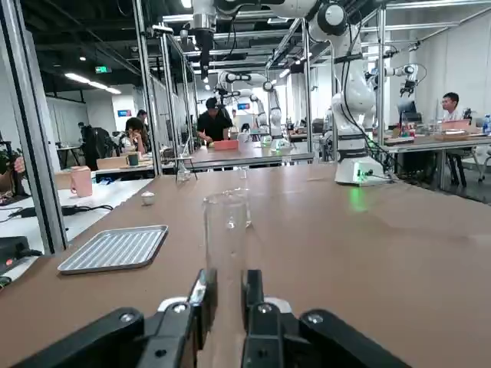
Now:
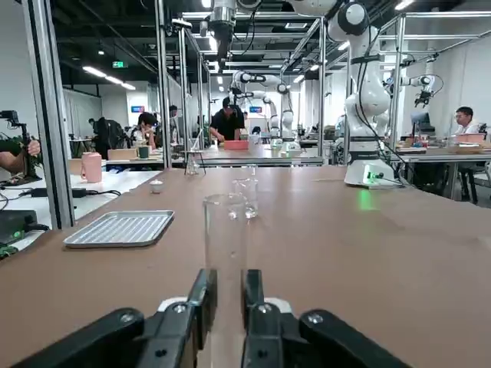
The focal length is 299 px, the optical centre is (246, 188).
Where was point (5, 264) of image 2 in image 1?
[0, 297]
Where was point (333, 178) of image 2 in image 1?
[323, 177]
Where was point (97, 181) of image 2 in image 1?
[88, 195]
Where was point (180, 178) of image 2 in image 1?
[172, 186]
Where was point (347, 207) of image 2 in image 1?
[339, 209]
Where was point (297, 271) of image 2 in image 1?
[292, 284]
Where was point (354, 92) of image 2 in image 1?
[339, 91]
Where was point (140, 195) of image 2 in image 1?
[132, 209]
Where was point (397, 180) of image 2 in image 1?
[386, 176]
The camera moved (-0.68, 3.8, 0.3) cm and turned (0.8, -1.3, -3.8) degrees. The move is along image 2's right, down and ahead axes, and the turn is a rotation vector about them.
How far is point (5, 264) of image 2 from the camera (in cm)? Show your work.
Match in image 1: (0, 297)
Lens distortion: small
Corrected for the turn = (0, 297) rotated by (-0.8, 1.3, 3.8) degrees = (3, 284)
Disparity in y = 284 − 264 = 20 px
Pixels from centre = 284 − 188 = 96 px
Depth = (focal length × move down − pixels from centre × move ahead) / disparity = (299 × 3.8 − 96 × 0.3) / 20 = (1136.2 − 28.8) / 20 = 1107.4 / 20 = 55.4 cm
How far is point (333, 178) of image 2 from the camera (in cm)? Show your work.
Match in image 1: (323, 177)
Lens distortion: small
Corrected for the turn = (323, 177) rotated by (-0.8, 1.3, 3.8) degrees = (331, 187)
Disparity in y = 187 − 178 = 9 px, too small to triangulate
Depth by eye ≈ 147.4 cm
